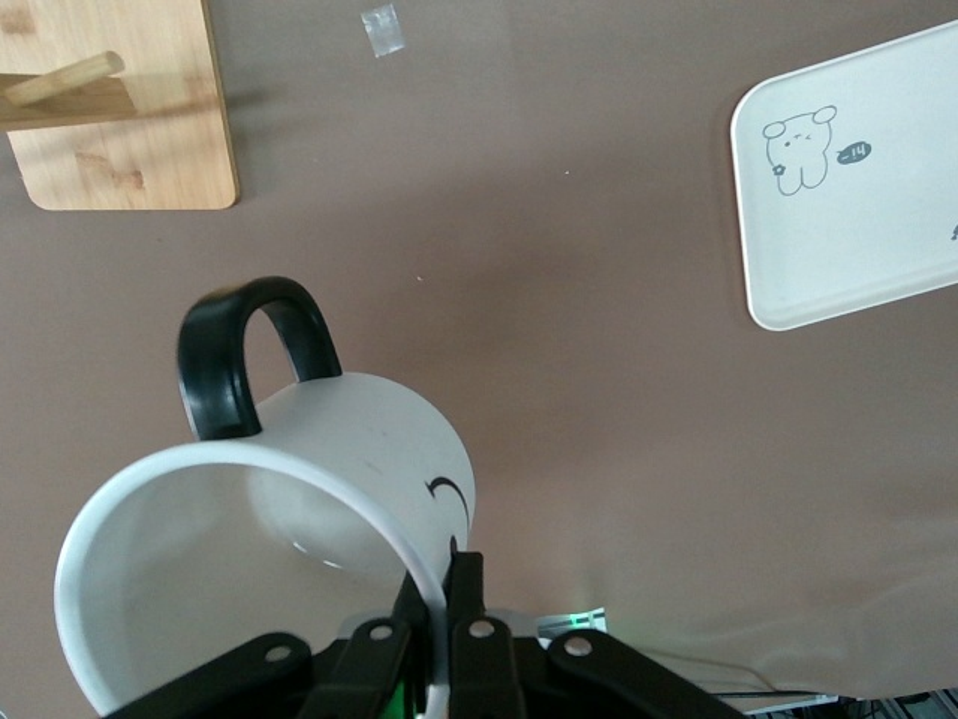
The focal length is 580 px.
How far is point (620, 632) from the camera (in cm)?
71.4
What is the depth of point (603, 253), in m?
0.50
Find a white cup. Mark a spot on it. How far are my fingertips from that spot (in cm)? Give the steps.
Where the fingertips would meet: pixel (447, 585), depth ≈ 16.4 cm
White cup: pixel (291, 528), depth ≈ 20.9 cm
Forward = object depth − fingertip depth = 20.9 − 16.4 = 4.5 cm
Right of the fingertips ≈ -5.9 cm
Down from the fingertips ≈ -0.4 cm
Total distance = √(forward² + right² + down²) = √(4.5² + (-5.9)² + (-0.4)²) = 7.4 cm
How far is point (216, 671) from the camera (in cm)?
10.4
